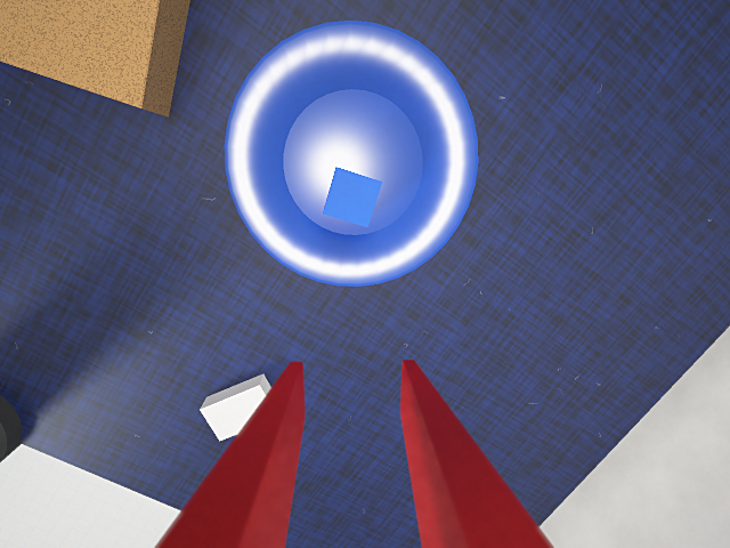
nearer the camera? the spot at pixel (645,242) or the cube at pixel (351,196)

cube at pixel (351,196)

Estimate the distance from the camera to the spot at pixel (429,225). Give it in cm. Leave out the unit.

32.6

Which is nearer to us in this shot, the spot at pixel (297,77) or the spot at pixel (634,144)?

spot at pixel (297,77)

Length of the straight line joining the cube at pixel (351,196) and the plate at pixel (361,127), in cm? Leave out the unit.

6.5

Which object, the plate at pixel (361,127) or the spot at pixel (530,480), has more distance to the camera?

spot at pixel (530,480)

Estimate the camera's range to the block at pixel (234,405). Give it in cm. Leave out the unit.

34.8

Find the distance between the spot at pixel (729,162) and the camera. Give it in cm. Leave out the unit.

34.5

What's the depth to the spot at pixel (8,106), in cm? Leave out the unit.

28.5

